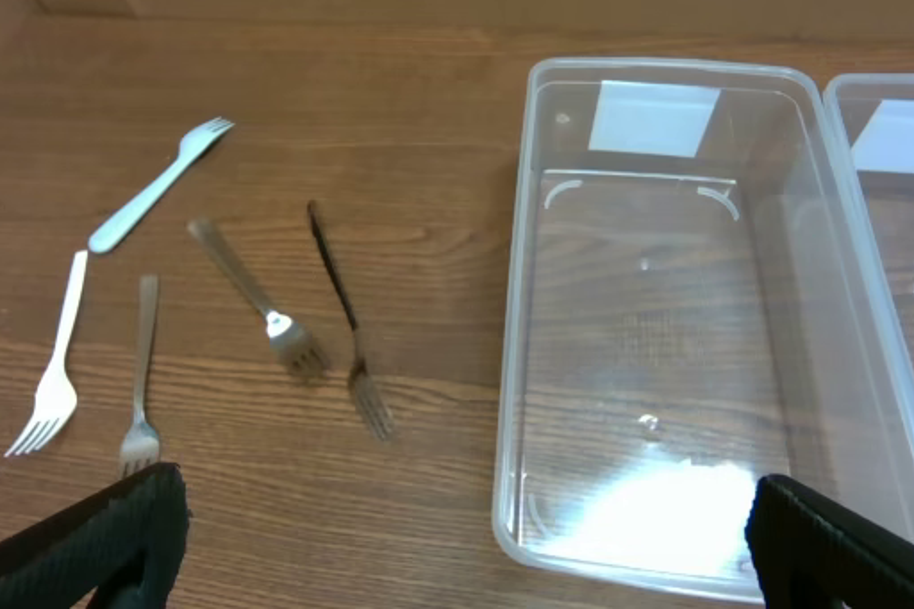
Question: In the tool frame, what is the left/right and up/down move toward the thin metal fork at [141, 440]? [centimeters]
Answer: left 20.7 cm; down 17.2 cm

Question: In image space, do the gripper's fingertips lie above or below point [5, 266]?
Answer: below

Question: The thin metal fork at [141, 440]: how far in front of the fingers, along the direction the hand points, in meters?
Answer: 0.212 m

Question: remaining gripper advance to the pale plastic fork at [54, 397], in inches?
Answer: 9.3 in

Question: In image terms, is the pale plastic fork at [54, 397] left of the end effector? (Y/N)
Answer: Y

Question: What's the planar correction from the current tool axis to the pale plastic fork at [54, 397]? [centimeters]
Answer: left 27.4 cm; down 15.8 cm

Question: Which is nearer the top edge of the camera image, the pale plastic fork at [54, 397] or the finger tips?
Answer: the pale plastic fork at [54, 397]

